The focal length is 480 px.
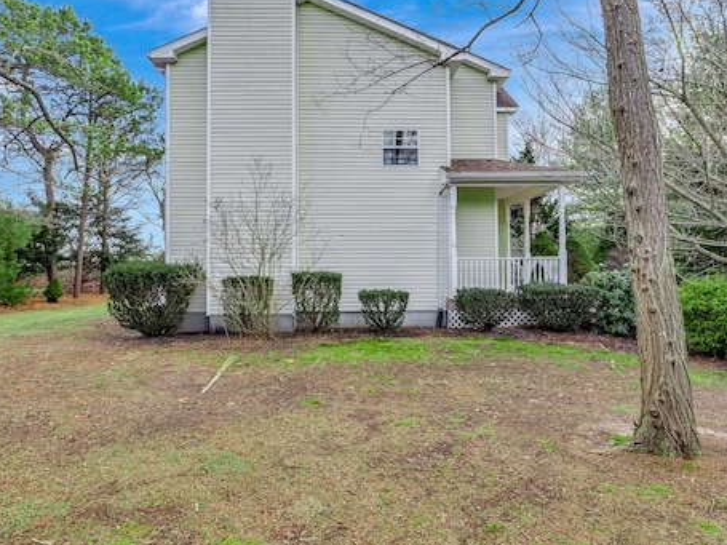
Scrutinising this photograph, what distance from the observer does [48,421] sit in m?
4.52

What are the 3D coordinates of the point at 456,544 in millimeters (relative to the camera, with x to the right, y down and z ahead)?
(489, 1447, 2643)

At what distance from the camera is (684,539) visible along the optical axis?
2730 millimetres

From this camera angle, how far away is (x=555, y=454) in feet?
12.7

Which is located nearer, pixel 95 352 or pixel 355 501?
pixel 355 501

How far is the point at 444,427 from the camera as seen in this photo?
4.47 meters

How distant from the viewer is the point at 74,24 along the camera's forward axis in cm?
1889

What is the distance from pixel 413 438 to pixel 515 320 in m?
7.01

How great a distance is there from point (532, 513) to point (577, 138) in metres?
7.17

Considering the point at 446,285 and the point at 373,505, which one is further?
the point at 446,285

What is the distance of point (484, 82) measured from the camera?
12055mm

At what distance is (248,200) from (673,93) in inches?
290

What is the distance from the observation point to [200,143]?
10.3 m

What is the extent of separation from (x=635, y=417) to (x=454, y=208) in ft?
20.8

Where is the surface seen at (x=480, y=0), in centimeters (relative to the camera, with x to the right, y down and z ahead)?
(136, -319, 560)

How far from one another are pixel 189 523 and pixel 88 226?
23.8 meters

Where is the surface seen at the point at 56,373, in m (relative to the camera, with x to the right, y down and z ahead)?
(-4.20, 1.37, 6.44)

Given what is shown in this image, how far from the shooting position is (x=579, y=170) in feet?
32.1

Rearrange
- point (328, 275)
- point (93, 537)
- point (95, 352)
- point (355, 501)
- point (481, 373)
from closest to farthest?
1. point (93, 537)
2. point (355, 501)
3. point (481, 373)
4. point (95, 352)
5. point (328, 275)

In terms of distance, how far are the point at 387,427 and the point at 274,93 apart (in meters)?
7.84

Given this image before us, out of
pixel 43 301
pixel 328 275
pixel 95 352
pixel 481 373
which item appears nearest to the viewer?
pixel 481 373

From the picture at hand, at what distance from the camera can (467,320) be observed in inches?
398

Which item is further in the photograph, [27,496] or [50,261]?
[50,261]
